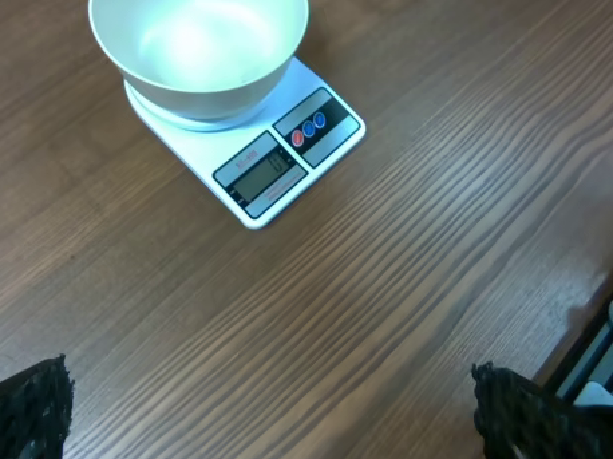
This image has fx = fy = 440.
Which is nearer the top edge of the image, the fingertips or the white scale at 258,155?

The white scale at 258,155.

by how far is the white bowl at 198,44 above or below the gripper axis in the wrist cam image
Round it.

Up by 5 centimeters.

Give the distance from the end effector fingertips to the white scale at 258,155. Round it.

31 centimeters.

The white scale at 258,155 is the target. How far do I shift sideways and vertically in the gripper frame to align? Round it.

Left by 2 centimeters; down by 4 centimeters.

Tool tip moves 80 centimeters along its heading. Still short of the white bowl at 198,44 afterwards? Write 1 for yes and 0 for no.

0

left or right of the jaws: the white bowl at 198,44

Left.

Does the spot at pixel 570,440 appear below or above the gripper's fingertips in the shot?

Below.

